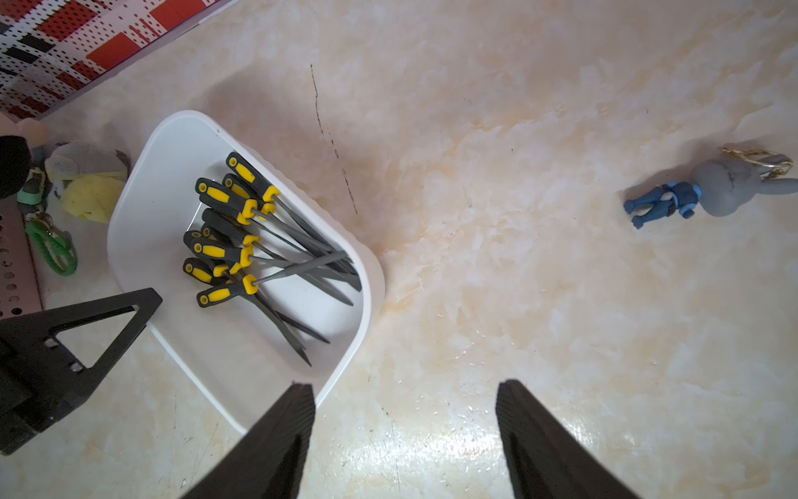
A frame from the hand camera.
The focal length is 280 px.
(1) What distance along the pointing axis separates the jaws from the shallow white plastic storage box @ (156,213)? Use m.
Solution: 0.192
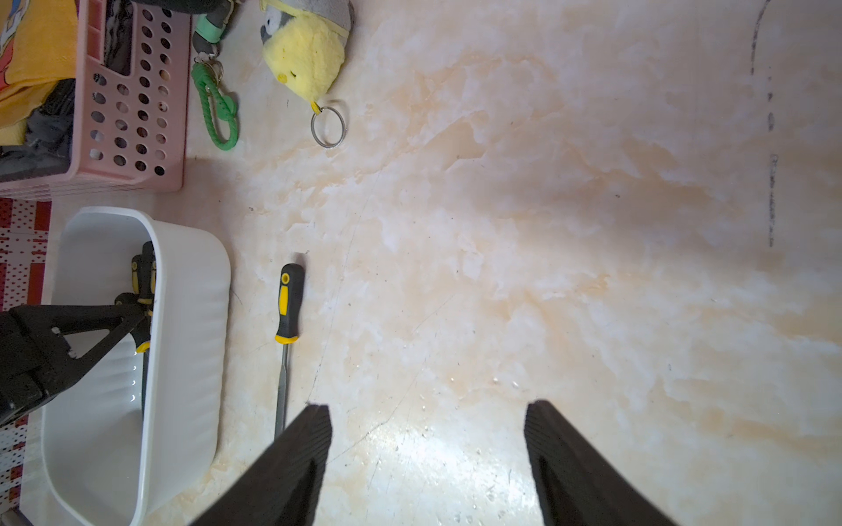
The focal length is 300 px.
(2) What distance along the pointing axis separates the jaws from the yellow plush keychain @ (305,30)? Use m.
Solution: 0.181
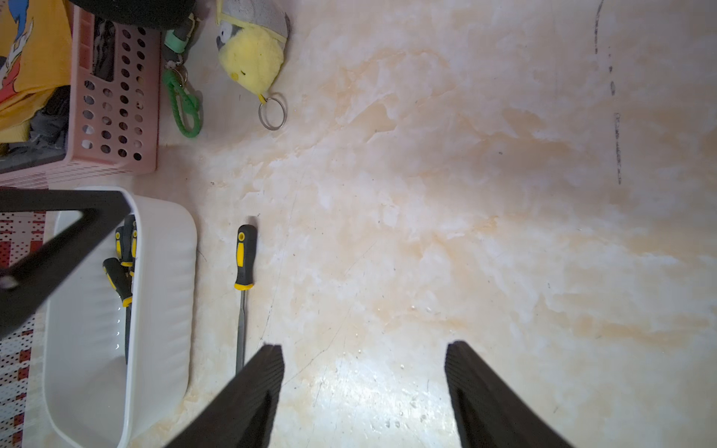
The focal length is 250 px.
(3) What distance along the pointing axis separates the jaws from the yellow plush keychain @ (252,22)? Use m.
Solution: 0.200
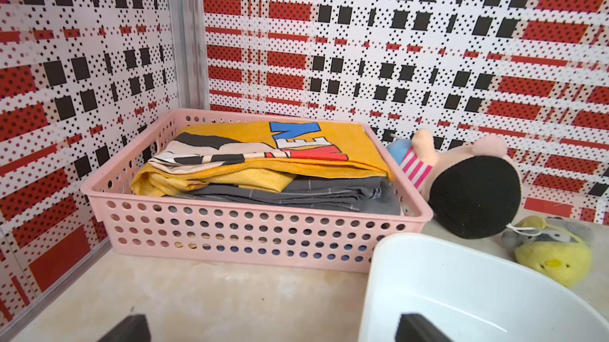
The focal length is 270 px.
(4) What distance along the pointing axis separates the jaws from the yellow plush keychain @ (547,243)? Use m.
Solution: 0.168
